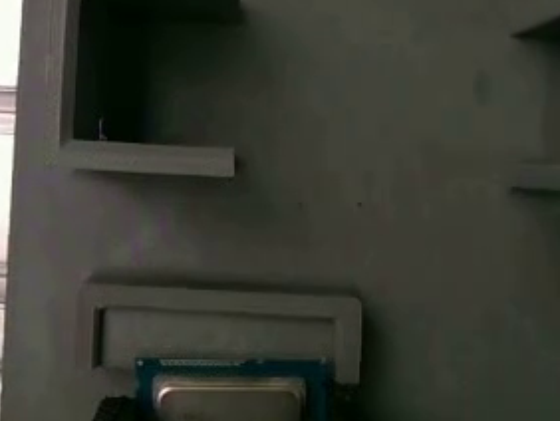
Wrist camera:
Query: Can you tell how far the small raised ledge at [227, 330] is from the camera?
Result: Around 16.7 centimetres.
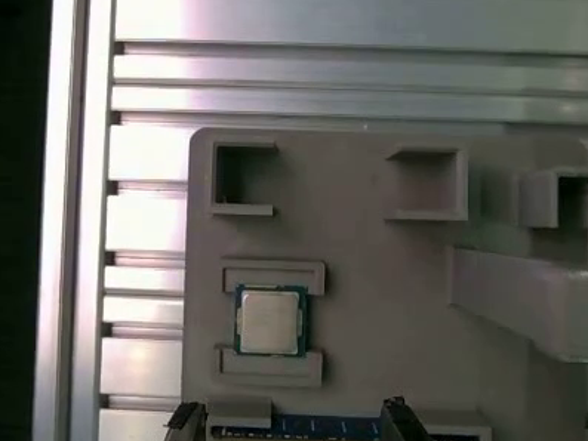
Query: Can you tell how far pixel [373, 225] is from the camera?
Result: Around 32.3 centimetres.
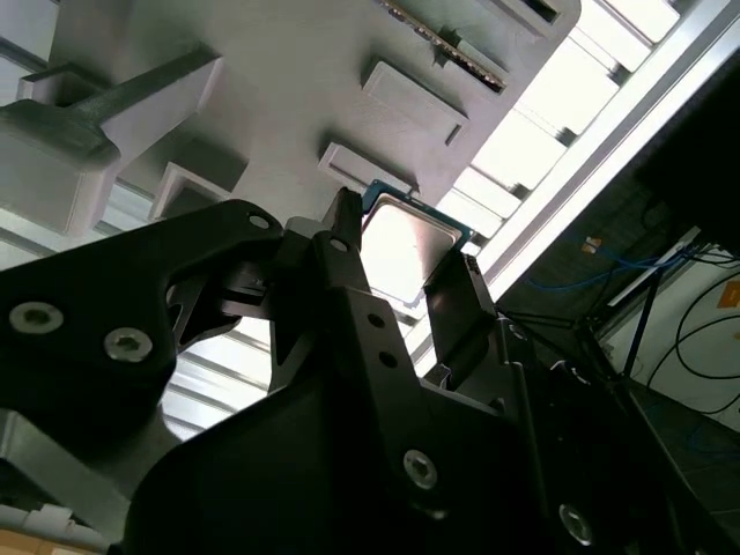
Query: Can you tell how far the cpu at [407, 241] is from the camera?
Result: Around 14.7 centimetres.
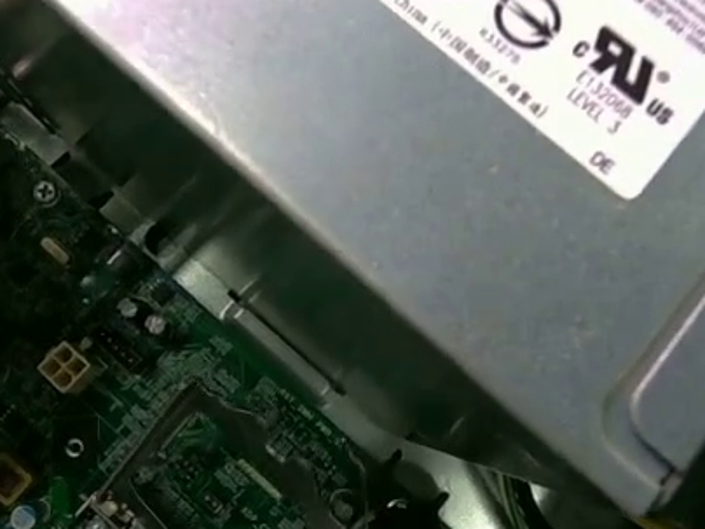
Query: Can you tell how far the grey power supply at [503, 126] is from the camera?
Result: Around 5.7 centimetres.
